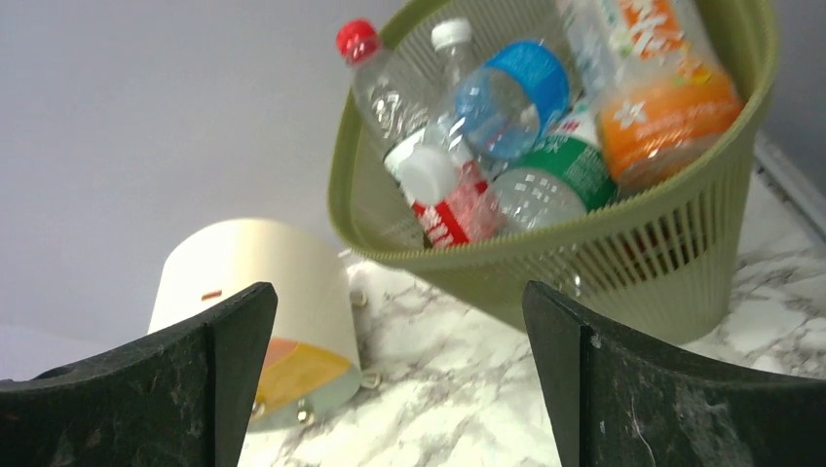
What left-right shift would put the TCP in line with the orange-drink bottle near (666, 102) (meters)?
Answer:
Right: 0.123 m
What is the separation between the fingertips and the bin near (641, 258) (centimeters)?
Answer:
13.9 cm
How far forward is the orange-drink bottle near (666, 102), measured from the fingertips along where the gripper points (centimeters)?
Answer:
8.8 cm
